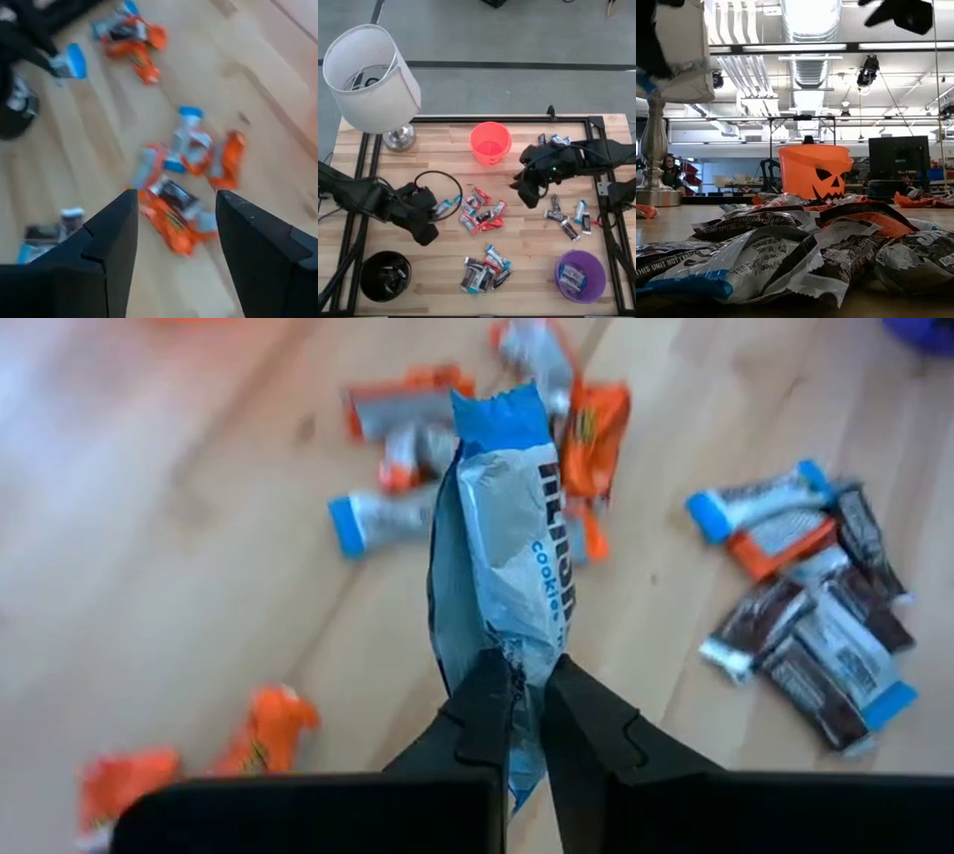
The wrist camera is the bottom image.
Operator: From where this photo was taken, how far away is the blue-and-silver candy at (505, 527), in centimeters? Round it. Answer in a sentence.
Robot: Measured from the camera, the blue-and-silver candy at (505, 527) is 9 centimeters away.
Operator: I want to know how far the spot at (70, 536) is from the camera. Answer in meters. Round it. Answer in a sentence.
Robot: From the viewpoint of this photo, the spot at (70, 536) is 0.25 meters away.
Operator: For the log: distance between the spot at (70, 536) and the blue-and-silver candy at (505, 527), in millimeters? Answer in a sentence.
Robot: The actual distance between the spot at (70, 536) and the blue-and-silver candy at (505, 527) is close to 272 millimeters.
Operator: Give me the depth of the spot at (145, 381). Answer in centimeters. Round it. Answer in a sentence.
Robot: The camera is separated from the spot at (145, 381) by 28 centimeters.
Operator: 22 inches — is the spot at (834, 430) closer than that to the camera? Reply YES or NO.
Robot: YES
